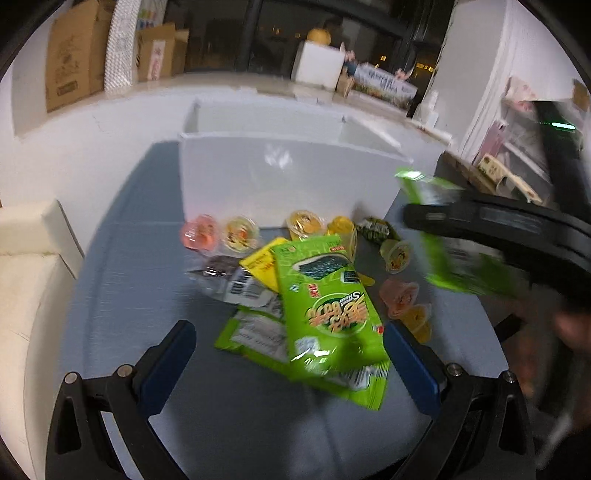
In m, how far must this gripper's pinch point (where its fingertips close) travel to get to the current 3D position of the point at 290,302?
0.042

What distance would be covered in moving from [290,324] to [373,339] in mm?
62

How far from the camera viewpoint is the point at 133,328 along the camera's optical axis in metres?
0.159

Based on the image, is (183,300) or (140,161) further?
(140,161)

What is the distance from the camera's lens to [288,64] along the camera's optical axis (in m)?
0.731

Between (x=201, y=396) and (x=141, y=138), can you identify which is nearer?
(x=201, y=396)

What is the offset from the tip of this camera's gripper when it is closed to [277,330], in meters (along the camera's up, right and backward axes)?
(-0.026, -0.011, -0.047)

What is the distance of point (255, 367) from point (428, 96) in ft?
3.298

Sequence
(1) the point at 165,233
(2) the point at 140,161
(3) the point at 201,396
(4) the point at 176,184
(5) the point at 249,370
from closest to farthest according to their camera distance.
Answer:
(3) the point at 201,396
(5) the point at 249,370
(1) the point at 165,233
(4) the point at 176,184
(2) the point at 140,161

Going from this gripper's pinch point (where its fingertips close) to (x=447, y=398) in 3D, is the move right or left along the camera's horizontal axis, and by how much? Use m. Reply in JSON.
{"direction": "right", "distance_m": 0.050}

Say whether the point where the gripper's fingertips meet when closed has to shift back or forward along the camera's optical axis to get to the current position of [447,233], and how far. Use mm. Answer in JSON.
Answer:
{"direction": "back", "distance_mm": 32}

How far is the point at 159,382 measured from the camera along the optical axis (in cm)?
6.5

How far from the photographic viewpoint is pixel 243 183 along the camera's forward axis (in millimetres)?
220

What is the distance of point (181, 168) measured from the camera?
185 millimetres

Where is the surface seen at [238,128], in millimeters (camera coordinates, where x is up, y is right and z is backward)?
(221, -93, -343)

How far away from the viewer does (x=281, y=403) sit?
151 millimetres

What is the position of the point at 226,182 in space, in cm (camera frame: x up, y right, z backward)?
(7.3, -6.5, -21.3)

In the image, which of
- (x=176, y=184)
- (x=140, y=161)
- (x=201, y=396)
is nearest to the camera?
(x=201, y=396)

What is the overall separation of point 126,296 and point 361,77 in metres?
0.914

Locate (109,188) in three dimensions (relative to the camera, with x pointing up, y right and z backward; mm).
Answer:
(181, -493, -448)

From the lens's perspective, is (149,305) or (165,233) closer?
(149,305)

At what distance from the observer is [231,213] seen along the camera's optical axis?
0.245m

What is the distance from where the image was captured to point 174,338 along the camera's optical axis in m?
0.084

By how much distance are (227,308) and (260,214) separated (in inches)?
4.54

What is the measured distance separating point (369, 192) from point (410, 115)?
814mm

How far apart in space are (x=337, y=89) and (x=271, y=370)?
0.913m

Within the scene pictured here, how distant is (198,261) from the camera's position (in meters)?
0.225
